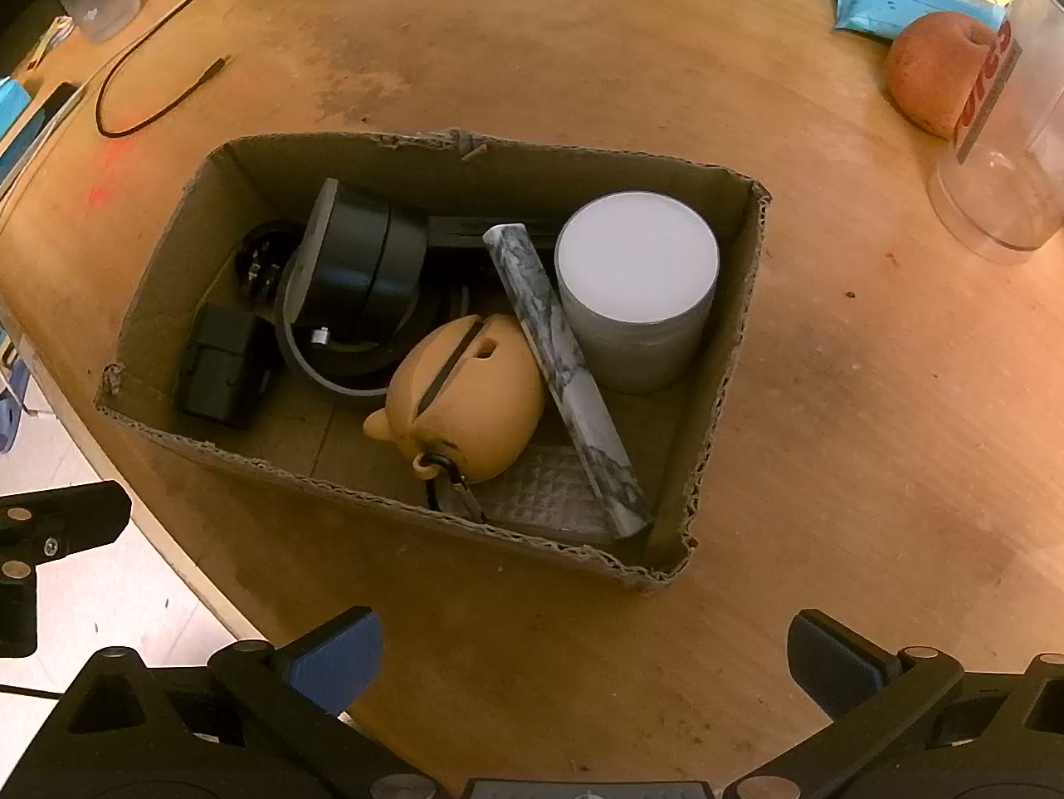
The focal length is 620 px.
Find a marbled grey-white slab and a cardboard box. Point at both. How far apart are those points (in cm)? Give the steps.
Marbled grey-white slab: pixel (524, 277), depth: about 20.8 cm
Cardboard box: pixel (303, 443), depth: about 24.8 cm
Difference across the image: about 11.5 cm
Depth difference = 24.8 - 20.8 = 4.0 cm
Total distance = sqrt(difference across the image^2 + depth difference^2) = sqrt(11.5^2 + 4.0^2) = 12.2 cm
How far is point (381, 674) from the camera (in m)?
0.23
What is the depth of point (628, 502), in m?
0.21
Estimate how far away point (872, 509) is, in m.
0.23
